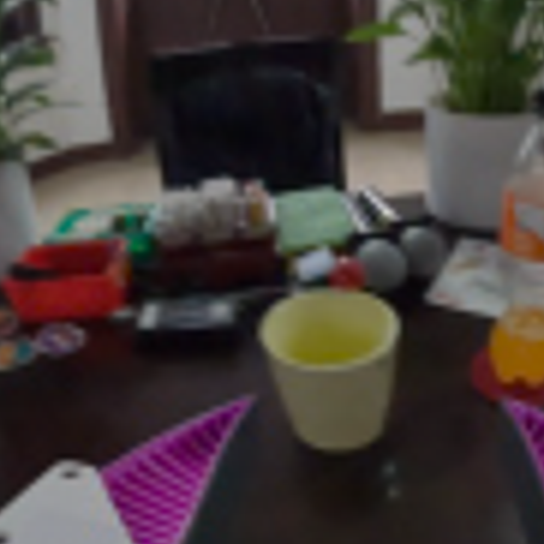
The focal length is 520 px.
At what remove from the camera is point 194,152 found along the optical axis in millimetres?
1096

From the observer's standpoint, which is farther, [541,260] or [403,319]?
[403,319]

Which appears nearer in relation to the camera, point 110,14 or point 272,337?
point 272,337

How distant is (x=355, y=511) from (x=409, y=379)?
0.472ft

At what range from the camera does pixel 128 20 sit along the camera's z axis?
344.2 cm

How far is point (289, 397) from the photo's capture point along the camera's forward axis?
366 mm

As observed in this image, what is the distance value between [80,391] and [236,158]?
71.8 centimetres

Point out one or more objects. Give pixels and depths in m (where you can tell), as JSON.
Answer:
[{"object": "yellow-green cup", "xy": [331, 367]}, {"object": "dark round table", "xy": [361, 541], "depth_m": 0.307}, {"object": "clear bottle", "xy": [535, 254]}, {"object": "dark chair", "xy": [248, 128], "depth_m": 1.052}]

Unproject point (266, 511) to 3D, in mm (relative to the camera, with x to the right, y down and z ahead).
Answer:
(-11, 167, 339)

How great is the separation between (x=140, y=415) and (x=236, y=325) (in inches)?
5.34

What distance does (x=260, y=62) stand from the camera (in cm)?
111.3

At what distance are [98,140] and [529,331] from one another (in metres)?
3.629

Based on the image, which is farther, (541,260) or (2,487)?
(2,487)

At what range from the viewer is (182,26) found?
3525 mm

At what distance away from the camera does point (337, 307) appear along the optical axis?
39.5 cm

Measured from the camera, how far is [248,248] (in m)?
0.623

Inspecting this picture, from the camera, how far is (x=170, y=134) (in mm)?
1157

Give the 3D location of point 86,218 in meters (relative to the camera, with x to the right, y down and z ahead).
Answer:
(-0.256, -0.065, 0.682)
